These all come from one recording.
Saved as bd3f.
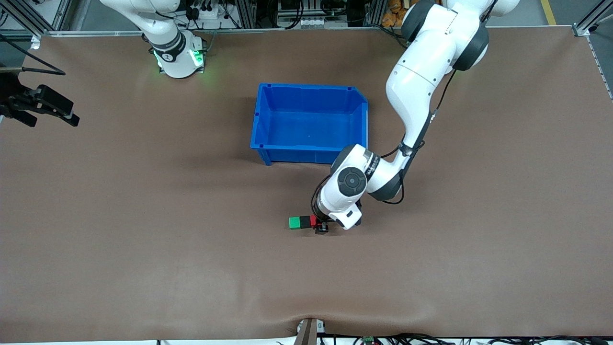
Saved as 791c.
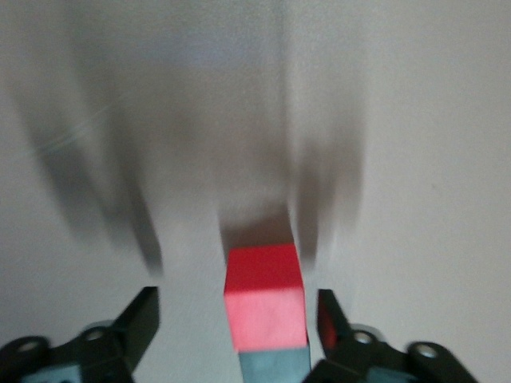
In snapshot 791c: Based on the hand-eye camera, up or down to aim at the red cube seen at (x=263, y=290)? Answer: Up
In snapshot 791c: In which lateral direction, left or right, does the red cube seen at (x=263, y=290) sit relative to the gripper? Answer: Right
